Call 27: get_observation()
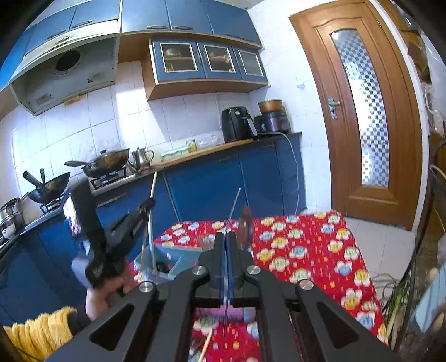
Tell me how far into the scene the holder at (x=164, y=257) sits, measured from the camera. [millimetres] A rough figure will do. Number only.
289

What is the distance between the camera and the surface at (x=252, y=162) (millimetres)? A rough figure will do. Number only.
1105

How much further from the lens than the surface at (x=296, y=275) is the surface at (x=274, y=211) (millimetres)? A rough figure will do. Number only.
1046

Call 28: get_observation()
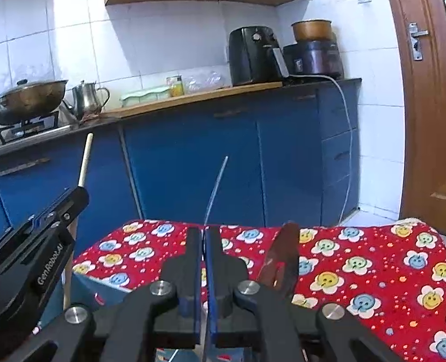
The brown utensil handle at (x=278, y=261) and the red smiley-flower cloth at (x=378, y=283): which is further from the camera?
red smiley-flower cloth

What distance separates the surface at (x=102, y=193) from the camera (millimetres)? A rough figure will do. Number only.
701

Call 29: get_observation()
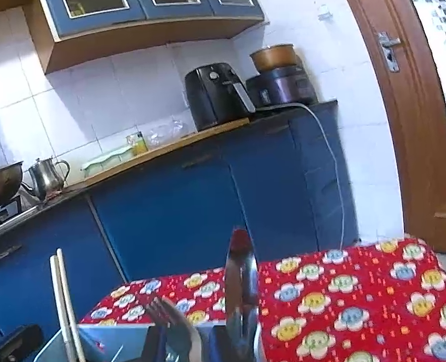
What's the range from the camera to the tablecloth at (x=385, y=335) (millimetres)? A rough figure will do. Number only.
253

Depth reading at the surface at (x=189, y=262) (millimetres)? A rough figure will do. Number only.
926

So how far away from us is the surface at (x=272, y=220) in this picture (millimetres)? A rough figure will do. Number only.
1166

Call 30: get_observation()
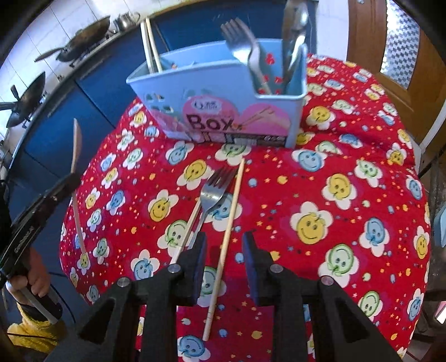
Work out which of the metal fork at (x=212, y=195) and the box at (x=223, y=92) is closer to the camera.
box

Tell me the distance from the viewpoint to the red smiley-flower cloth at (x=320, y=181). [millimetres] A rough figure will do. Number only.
152

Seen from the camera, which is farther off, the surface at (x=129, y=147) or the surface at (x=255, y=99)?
surface at (x=129, y=147)

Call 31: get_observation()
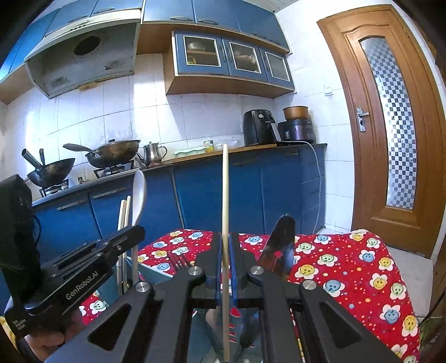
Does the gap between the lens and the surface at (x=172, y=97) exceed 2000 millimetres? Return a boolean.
false

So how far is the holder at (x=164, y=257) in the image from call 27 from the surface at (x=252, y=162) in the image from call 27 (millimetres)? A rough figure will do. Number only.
926

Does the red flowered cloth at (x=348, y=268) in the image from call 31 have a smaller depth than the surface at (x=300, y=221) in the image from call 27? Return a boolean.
true

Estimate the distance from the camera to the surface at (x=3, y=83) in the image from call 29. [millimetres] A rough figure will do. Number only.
1019

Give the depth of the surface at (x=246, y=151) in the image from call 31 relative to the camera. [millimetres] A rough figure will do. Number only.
834

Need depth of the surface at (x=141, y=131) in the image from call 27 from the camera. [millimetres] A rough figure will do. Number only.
1120

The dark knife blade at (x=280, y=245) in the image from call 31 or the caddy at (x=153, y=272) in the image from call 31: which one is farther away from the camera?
caddy

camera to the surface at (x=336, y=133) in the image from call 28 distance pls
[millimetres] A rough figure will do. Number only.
1254

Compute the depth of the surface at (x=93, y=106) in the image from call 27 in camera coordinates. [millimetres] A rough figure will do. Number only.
866

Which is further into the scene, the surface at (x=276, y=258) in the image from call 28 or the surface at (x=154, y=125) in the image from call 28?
surface at (x=154, y=125) in the image from call 28

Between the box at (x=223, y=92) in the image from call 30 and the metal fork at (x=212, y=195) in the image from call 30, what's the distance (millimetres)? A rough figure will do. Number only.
97

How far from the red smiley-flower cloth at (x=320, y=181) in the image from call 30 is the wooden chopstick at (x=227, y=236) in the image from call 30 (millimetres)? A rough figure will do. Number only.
107

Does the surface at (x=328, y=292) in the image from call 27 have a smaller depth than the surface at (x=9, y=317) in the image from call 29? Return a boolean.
true

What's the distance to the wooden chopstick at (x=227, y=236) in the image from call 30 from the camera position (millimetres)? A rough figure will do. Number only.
151

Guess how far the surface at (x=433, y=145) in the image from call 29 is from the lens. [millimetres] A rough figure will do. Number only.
1131

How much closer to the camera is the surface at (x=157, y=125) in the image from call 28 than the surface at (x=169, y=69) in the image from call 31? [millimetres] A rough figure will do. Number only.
142

